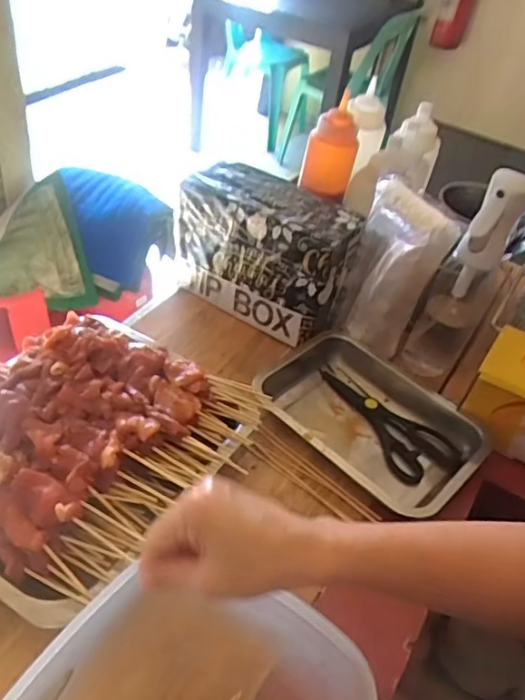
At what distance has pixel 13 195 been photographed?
1330 mm

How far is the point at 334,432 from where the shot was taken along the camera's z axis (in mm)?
727

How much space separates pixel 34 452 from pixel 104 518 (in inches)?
3.40

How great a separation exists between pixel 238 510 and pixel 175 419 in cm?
21.4

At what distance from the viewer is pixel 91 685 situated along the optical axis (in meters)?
0.465

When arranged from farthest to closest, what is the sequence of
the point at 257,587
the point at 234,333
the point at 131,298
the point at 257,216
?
the point at 131,298, the point at 234,333, the point at 257,216, the point at 257,587

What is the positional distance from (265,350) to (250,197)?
0.682ft

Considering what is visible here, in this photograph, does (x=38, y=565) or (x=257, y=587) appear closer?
(x=257, y=587)

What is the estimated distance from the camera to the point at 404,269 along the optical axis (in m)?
0.730

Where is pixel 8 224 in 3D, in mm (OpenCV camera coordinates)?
(-572, -279, 1302)

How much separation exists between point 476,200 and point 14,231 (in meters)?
0.969

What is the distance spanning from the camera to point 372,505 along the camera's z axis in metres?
0.643

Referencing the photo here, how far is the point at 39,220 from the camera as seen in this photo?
1.388 meters

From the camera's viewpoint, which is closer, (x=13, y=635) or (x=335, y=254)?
(x=13, y=635)

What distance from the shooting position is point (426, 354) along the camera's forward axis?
831 mm

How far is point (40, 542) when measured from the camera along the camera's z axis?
471 millimetres

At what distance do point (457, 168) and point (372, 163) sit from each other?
3.225 ft

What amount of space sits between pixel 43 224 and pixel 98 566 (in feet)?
3.559

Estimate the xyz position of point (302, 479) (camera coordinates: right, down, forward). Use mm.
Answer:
(44, 148, 661)

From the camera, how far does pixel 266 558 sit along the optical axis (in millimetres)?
353

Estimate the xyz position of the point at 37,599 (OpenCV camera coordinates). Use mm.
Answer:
(-186, 206, 460)

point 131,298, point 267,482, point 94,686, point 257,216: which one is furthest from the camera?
point 131,298

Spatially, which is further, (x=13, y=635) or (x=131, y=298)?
(x=131, y=298)
